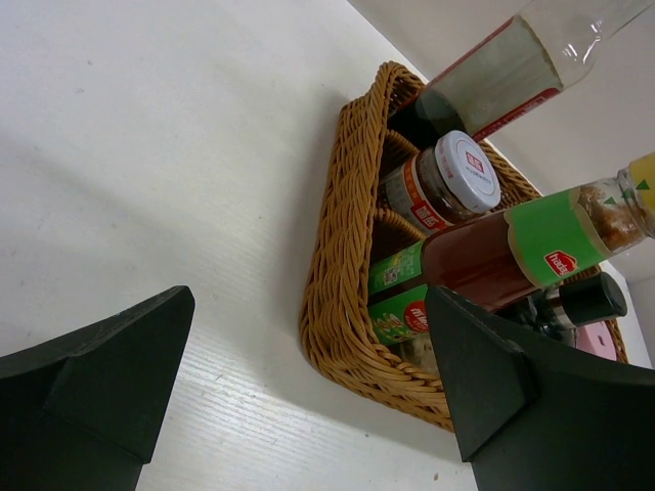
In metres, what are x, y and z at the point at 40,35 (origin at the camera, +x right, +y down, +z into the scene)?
(-0.164, -0.127, 0.232)

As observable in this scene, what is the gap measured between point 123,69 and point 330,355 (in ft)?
0.74

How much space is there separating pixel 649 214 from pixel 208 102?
26.8 centimetres

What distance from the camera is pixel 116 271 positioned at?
20.7 centimetres

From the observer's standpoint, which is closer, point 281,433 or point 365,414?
point 281,433

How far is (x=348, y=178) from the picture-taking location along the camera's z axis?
0.984ft

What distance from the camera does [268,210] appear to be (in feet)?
0.94

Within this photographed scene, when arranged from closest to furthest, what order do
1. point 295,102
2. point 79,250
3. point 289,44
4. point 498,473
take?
point 498,473
point 79,250
point 295,102
point 289,44

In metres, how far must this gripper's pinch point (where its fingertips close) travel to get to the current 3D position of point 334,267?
0.11

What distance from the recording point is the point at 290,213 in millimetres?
298

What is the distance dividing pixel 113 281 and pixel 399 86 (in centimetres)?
30.0

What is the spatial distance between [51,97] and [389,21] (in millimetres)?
468

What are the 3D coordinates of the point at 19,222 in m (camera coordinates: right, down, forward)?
(-0.143, -0.014, 0.189)

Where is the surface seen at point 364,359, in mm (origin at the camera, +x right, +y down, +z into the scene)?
(24, 57, 209)

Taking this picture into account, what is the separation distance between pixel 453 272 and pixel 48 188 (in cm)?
21.0

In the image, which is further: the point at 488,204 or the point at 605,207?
the point at 488,204

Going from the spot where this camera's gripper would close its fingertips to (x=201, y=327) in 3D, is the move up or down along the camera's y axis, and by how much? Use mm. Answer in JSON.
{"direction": "down", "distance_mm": 26}

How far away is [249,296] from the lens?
0.25 meters

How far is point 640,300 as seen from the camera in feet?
2.67

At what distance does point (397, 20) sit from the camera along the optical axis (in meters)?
0.54

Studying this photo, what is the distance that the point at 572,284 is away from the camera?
21.9 centimetres

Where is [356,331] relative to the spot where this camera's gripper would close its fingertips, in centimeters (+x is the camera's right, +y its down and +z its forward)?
(2.4, 2.6, 6.4)

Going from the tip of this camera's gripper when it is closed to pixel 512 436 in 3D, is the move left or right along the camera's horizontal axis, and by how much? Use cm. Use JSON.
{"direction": "right", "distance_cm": 4.5}

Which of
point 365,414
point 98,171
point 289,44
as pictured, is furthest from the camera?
point 289,44

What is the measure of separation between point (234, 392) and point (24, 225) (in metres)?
0.14

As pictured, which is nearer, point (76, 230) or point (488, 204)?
point (76, 230)

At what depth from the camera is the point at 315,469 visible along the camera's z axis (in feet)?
0.76
